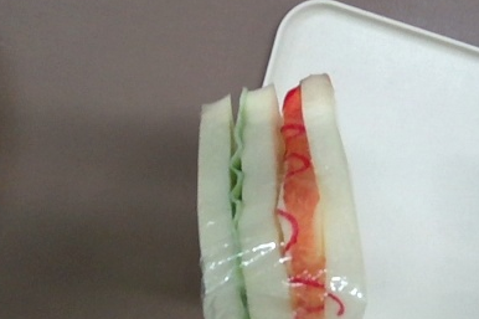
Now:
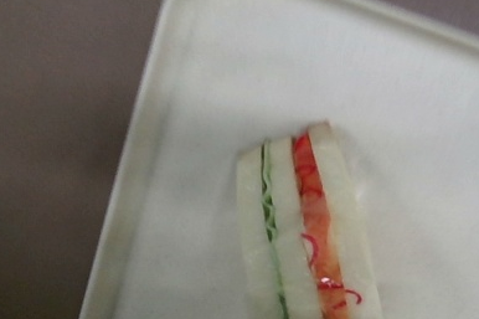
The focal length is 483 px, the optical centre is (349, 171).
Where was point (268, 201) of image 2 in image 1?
moved
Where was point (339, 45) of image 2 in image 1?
[384, 50]
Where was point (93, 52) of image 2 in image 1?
[232, 59]
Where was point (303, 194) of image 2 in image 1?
moved
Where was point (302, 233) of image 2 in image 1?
moved
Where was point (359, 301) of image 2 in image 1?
moved
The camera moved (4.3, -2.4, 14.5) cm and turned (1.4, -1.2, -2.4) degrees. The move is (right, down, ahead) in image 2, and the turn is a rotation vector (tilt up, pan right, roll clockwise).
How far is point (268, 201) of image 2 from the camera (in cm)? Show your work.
Same point in image 1: it moved, so can't triangulate
Estimated depth ~ 19.1 cm
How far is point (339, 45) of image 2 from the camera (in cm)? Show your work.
Same point in image 1: (384, 50)
Lens distortion: small
With the camera's turn undone = (384, 50) rotated by (-1.4, 1.2, 2.4) degrees = (399, 64)
Shift in x = 399 - 339 = 60 px
Pixels from centre = 399 - 349 = 50 px
Depth = (focal length * move right - pixels from centre * move ahead) / shift = (483 * 4.3 - 50 * 14.5) / 60 = (2076.9 - 725) / 60 = 1351.9 / 60 = 22.5 cm
